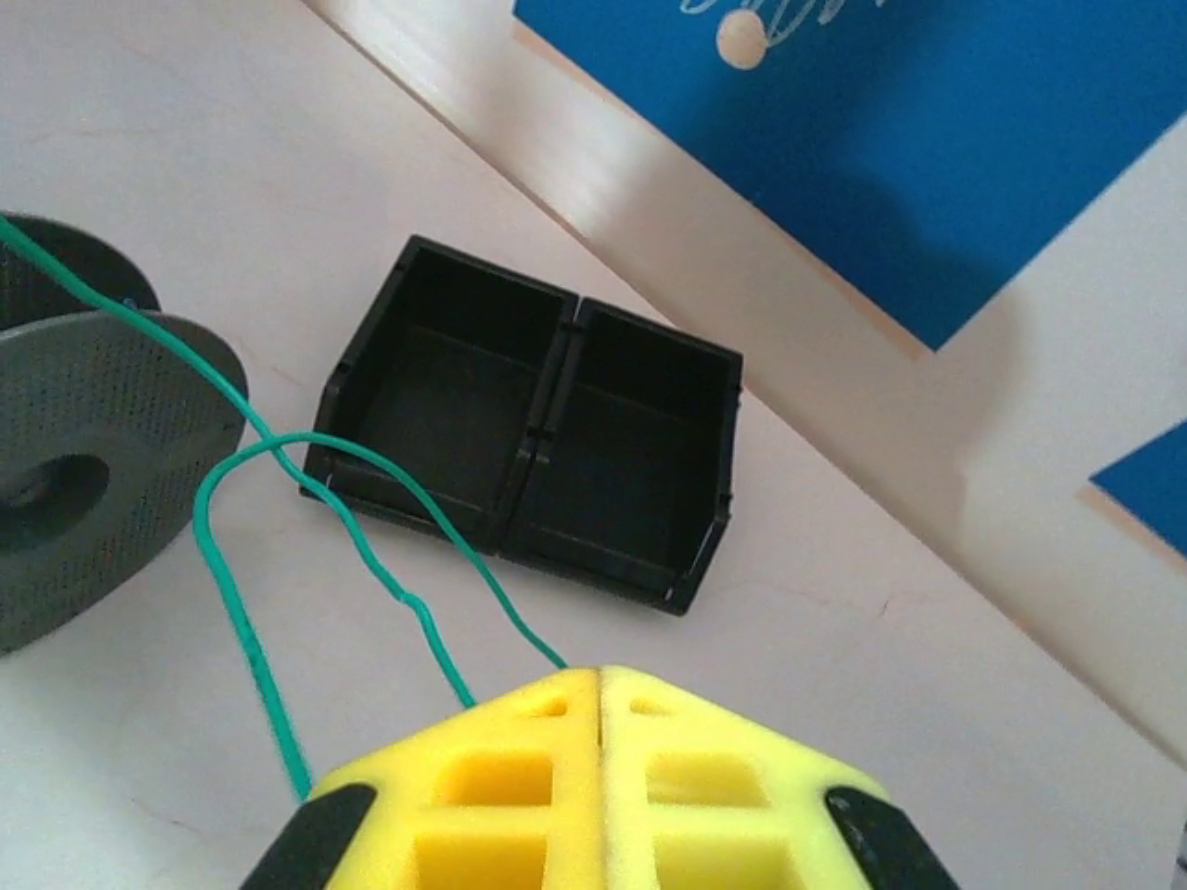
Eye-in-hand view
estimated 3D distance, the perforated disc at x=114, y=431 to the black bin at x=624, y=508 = 30.4 centimeters
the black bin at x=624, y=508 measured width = 11.8 centimeters
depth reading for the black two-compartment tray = 54.2 centimeters
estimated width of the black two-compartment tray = 24.0 centimeters
